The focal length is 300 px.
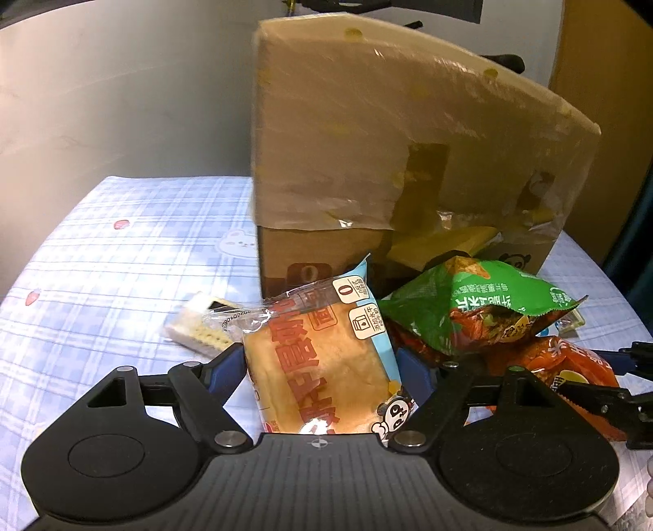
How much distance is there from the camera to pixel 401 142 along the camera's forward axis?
16.8 centimetres

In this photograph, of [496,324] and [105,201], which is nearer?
[496,324]

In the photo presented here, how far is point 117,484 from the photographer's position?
3.7 centimetres

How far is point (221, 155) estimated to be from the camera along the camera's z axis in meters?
1.23

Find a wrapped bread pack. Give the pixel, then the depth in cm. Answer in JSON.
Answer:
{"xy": [323, 360], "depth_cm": 11.5}

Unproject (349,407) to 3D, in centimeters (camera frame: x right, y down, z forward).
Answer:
(1.0, 5.1, 11.1)

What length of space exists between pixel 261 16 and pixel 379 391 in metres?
1.51

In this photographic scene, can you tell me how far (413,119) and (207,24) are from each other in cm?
121.1

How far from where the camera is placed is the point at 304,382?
11.1cm

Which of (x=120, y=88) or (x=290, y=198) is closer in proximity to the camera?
(x=290, y=198)

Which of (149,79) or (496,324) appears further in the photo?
(149,79)

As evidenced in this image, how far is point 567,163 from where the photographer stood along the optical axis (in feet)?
0.54

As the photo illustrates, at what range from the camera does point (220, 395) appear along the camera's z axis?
0.10 metres

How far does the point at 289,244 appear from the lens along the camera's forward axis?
216 mm

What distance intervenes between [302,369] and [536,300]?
136 millimetres

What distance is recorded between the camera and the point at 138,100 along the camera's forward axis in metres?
0.78

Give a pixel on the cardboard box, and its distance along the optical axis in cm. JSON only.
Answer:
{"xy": [400, 163], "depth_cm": 17.8}

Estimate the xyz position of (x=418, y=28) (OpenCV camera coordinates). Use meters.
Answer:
(0.359, -0.948, 0.847)

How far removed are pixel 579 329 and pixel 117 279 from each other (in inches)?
20.17

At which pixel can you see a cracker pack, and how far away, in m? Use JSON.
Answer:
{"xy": [200, 327], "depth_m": 0.213}
